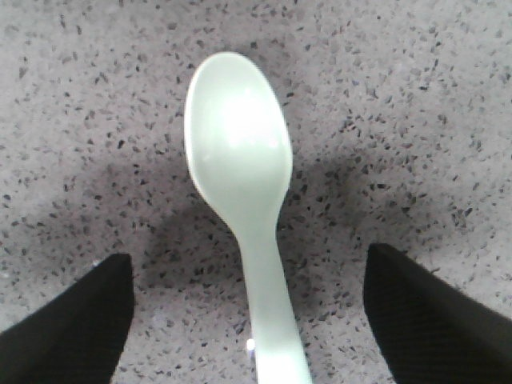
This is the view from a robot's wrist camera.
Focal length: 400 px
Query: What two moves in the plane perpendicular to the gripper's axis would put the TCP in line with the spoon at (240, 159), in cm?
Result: 0.2 centimeters left, 2.9 centimeters up
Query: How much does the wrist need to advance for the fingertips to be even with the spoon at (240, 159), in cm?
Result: 2.2 centimeters
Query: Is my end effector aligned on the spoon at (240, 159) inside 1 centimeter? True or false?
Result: false
